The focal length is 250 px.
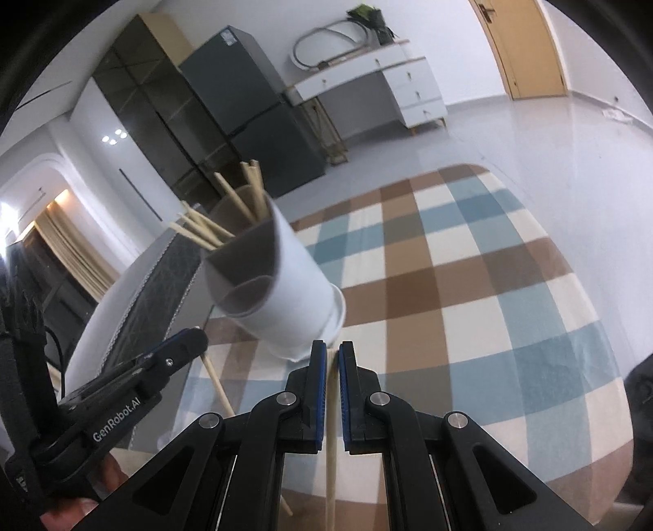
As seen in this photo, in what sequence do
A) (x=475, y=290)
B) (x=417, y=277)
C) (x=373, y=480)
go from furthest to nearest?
(x=417, y=277) > (x=475, y=290) > (x=373, y=480)

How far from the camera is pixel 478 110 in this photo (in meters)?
1.50

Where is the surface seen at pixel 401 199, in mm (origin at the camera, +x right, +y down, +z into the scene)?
(123, -152, 423)

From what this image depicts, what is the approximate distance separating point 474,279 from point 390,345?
0.396ft

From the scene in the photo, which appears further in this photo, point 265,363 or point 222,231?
point 265,363

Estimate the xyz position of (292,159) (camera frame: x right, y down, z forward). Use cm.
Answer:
(-29.7, -90.2, 166.5)

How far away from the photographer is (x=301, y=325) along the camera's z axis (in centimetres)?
25.2

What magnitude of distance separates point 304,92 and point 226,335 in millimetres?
1644

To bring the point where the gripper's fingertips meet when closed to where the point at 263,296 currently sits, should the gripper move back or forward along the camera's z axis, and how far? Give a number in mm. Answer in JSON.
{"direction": "forward", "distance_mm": 105}

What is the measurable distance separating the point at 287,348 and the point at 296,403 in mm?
206

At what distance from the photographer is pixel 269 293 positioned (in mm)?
215

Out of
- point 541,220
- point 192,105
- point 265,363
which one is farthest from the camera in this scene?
point 192,105

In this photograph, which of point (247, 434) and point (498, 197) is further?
point (498, 197)

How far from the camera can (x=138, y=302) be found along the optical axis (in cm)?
67.4

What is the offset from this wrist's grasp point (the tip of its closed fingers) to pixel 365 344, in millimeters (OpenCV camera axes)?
(34, 30, 139)

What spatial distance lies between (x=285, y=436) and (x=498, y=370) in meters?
0.20

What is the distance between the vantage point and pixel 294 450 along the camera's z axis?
0.06 m

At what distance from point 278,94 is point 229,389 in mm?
1744

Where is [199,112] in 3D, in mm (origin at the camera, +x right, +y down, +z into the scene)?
(-1023, -1311, 1397)

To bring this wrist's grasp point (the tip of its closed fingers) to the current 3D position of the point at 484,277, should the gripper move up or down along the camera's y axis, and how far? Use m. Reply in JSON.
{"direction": "up", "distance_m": 0.044}

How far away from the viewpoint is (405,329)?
10.09 inches

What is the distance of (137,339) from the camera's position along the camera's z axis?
631 mm

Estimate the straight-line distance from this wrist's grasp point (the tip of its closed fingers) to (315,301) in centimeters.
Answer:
13.2

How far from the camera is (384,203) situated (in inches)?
17.26

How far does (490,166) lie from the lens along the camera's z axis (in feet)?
3.12

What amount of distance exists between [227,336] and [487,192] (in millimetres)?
491

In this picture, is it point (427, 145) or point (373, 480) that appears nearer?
point (373, 480)
